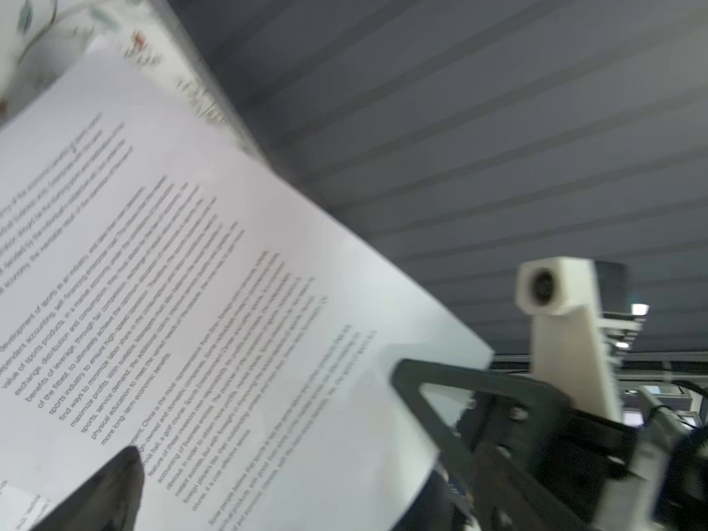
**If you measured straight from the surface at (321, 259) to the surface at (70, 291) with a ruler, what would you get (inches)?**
5 inches

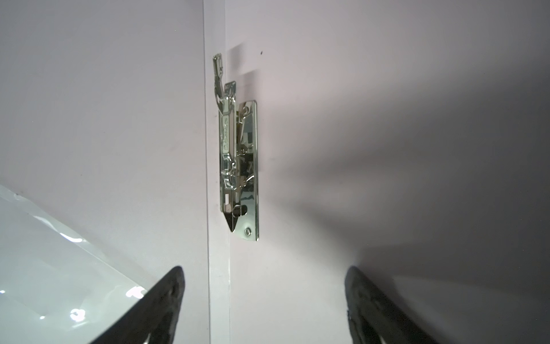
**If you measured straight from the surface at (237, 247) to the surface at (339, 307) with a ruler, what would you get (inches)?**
3 inches

